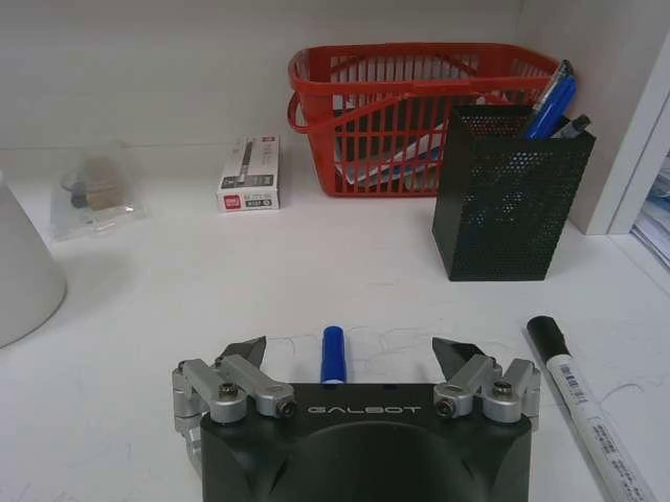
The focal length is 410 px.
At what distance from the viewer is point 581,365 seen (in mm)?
240

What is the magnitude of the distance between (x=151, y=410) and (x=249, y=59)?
0.413 meters

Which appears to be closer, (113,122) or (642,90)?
(642,90)

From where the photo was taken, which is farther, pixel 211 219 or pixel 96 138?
pixel 96 138

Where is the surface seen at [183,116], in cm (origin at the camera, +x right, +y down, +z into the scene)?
(-18.8, -17.8, 52.6)

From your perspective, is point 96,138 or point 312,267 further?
point 96,138

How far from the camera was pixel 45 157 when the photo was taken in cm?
52.3

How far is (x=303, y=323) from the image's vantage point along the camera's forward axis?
27.4cm

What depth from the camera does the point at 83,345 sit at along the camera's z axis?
0.858ft

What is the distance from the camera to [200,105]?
51.7 centimetres

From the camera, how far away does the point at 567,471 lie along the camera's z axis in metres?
0.191

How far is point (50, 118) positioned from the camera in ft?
1.727

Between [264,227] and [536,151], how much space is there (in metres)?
0.227

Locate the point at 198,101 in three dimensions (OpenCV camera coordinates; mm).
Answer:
(-165, -192, 514)

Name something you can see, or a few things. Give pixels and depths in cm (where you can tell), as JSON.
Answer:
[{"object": "red plastic basket", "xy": [403, 105], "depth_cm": 34.0}, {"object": "short blue pen", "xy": [333, 355], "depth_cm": 23.6}, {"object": "long white desk", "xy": [345, 276], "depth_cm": 31.3}, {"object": "black mesh pen holder", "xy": [510, 205]}]

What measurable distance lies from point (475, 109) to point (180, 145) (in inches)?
15.47

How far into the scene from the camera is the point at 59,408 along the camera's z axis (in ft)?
0.737

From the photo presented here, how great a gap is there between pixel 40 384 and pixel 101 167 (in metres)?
0.289
